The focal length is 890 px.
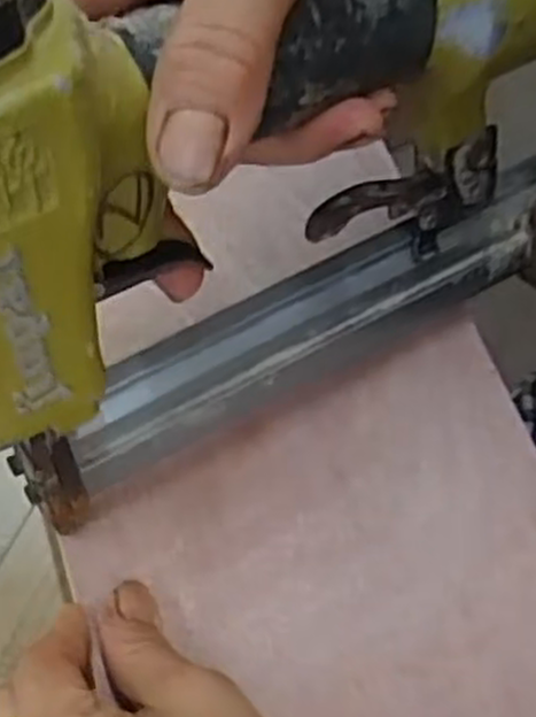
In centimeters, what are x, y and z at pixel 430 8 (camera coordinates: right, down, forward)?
(3.7, -8.2, 23.6)

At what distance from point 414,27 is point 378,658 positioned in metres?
0.178

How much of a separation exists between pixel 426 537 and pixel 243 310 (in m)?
0.097

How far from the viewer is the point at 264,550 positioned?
0.292m

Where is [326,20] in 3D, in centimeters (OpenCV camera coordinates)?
(1.2, -7.5, 22.0)

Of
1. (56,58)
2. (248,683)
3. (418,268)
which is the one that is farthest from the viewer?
(418,268)

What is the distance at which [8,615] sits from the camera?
0.357 meters

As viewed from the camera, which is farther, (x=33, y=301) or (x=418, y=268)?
(x=418, y=268)

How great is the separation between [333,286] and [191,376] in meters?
0.055

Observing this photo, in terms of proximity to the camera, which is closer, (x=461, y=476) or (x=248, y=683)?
(x=248, y=683)

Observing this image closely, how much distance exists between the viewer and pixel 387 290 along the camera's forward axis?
0.985 feet

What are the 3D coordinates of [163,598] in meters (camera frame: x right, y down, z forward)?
(-0.034, 0.078, 0.279)

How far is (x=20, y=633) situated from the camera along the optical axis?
35.5cm

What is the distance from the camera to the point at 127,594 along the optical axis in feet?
0.881

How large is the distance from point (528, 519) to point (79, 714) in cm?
16.5

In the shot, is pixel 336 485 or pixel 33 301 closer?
pixel 33 301

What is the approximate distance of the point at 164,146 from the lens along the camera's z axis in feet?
0.626

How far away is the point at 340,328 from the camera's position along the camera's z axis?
29.6cm

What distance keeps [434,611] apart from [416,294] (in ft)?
0.340

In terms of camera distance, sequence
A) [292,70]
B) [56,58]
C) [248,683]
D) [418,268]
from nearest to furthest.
1. [56,58]
2. [292,70]
3. [248,683]
4. [418,268]

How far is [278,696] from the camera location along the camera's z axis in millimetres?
267

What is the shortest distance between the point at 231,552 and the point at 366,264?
0.335ft

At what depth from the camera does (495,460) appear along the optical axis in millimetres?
313
